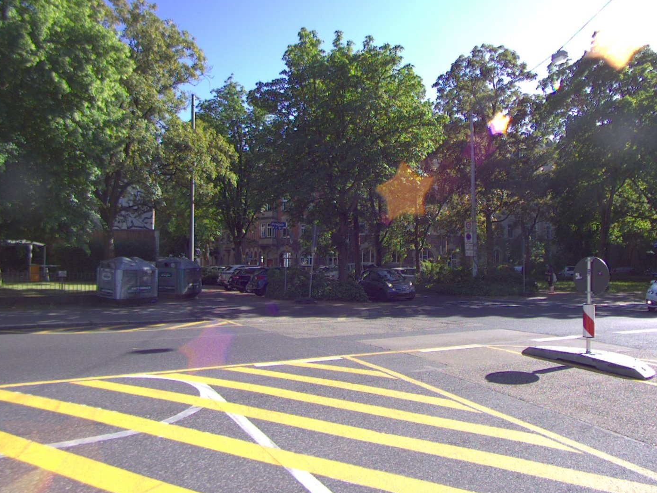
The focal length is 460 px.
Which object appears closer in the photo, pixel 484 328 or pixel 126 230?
pixel 484 328

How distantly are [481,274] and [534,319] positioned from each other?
17.1 metres

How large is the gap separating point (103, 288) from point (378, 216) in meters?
29.6

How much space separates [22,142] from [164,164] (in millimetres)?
10302

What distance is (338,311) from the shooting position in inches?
619

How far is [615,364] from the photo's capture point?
6.52m

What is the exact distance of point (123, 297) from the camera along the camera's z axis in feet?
52.0

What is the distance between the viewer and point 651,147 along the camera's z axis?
2360cm

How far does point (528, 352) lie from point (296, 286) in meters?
12.8

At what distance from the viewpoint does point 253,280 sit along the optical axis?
72.5ft

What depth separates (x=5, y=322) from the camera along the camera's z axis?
38.1 ft

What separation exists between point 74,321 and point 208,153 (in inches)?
601

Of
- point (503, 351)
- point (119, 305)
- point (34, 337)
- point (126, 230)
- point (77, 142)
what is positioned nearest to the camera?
point (503, 351)

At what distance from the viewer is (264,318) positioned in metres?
13.2

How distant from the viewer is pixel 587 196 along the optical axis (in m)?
29.5

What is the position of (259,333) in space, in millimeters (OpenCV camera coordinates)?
(-1486, 1787, 9908)

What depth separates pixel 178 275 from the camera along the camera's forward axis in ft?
58.6

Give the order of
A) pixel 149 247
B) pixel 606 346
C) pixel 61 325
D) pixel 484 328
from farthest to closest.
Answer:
pixel 149 247 → pixel 61 325 → pixel 484 328 → pixel 606 346

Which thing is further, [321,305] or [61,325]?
[321,305]

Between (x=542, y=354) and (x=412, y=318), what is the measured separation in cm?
566

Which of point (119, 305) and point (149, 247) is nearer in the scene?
point (119, 305)

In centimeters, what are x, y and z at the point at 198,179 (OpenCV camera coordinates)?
(-709, -347, 2549)

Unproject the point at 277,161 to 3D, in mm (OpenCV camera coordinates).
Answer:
(-2316, -3669, 21059)
